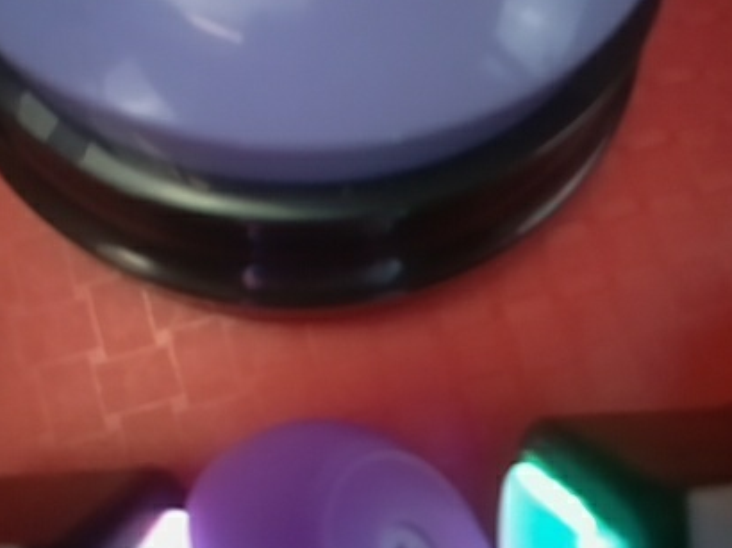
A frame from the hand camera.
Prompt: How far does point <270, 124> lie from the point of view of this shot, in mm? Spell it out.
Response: Forty-two millimetres.

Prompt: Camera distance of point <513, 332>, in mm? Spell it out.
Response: Seventy-four millimetres.

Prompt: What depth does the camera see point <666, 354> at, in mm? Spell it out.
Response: Seventy-six millimetres.

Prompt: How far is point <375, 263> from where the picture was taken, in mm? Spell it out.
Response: Sixty millimetres.

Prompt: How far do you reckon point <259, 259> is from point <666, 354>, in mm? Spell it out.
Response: Fifty-four millimetres.

